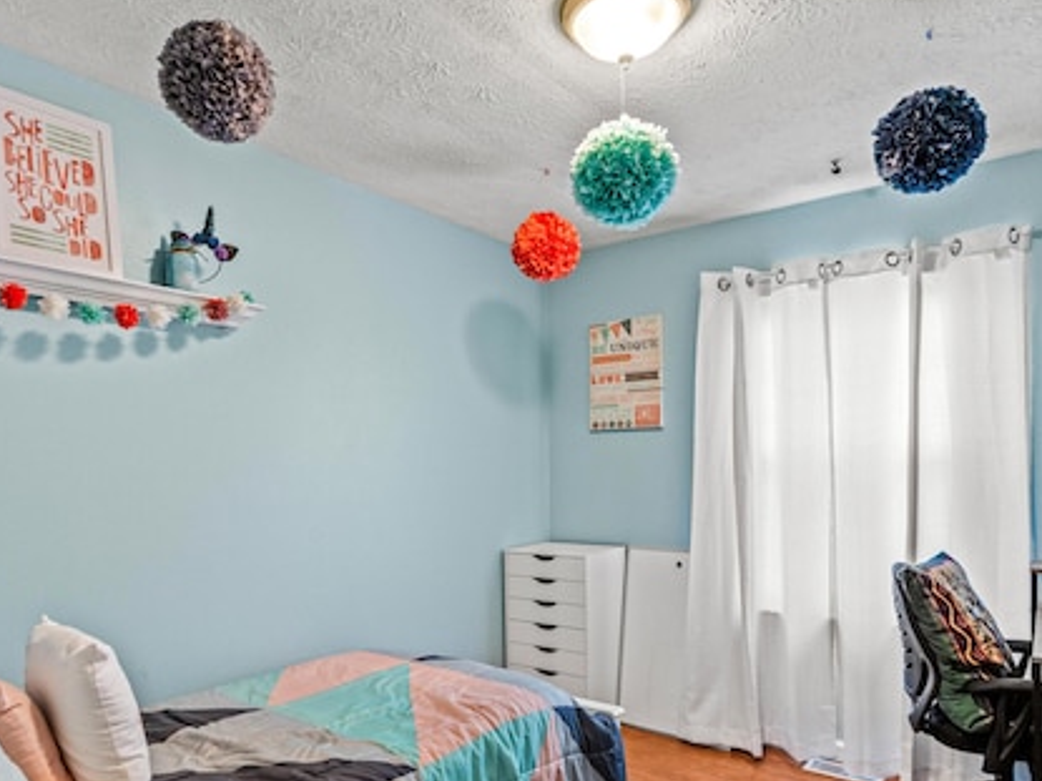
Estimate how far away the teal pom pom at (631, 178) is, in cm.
195.9
